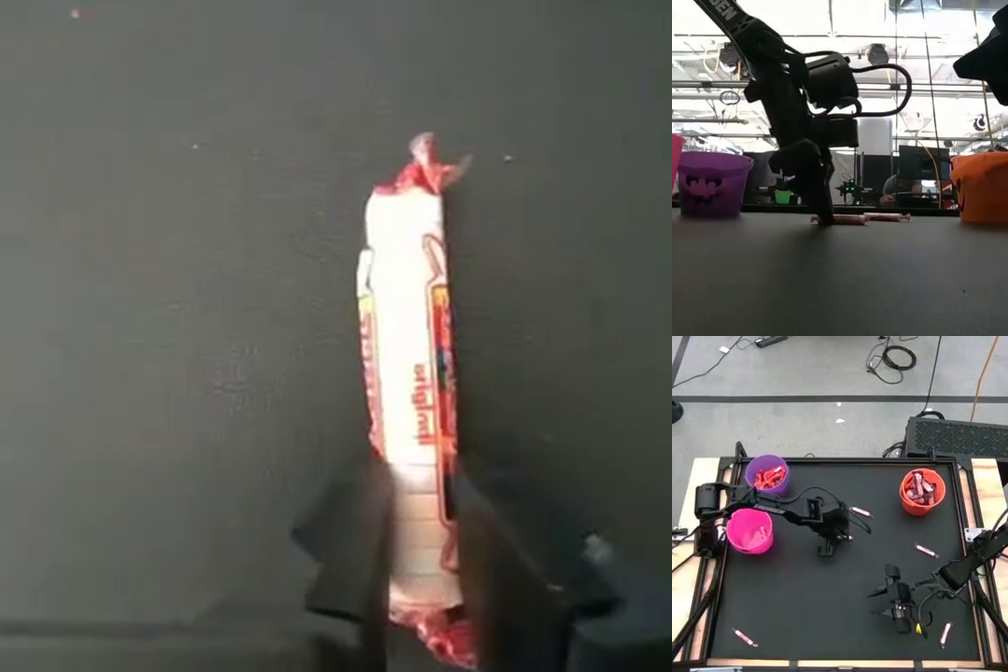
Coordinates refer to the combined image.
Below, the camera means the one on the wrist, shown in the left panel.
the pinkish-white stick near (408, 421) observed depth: 10 cm
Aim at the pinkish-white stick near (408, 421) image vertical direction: up
